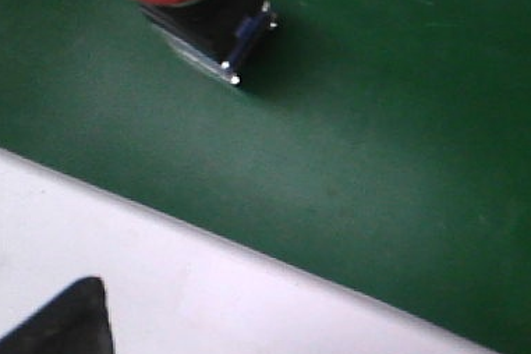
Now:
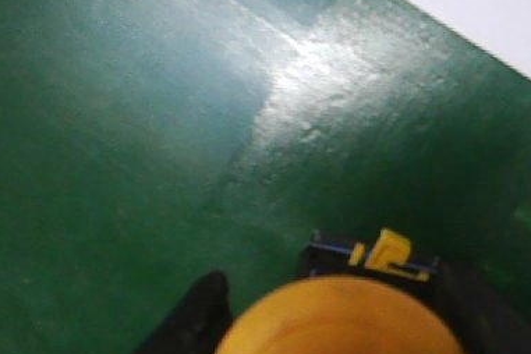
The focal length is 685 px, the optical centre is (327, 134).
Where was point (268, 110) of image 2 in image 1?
out of view
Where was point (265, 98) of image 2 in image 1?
out of view
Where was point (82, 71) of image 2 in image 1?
out of view
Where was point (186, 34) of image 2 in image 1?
out of view
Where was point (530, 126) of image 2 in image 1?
out of view
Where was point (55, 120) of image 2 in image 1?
out of view
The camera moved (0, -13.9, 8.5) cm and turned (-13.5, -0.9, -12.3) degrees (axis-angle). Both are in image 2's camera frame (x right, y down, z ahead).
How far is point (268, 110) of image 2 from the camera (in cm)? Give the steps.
Match in image 1: out of view, so can't triangulate
Depth ≈ 16.4 cm
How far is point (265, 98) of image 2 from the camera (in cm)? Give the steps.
Match in image 1: out of view, so can't triangulate
Depth ≈ 16.4 cm
